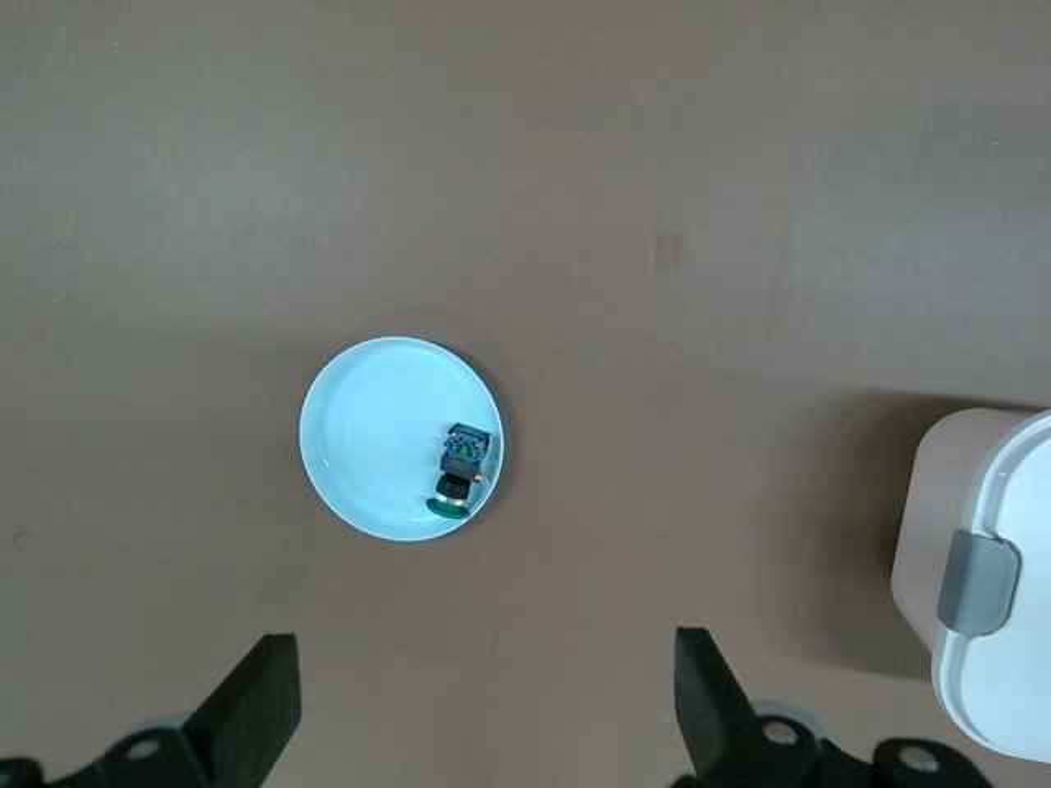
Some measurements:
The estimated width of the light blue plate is 7 in.
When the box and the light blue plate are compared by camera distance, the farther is the light blue plate.
